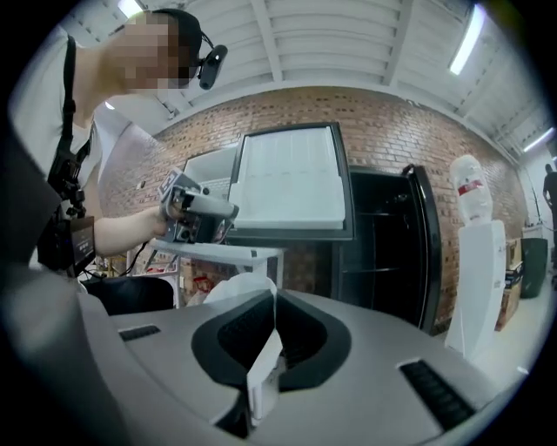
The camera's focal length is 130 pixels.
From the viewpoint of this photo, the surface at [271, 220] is 13.9 in away.
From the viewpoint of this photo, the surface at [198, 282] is 27.8 in away.
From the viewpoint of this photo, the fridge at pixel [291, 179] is 15.9 in away.
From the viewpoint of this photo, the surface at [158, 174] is 49.0 in away.
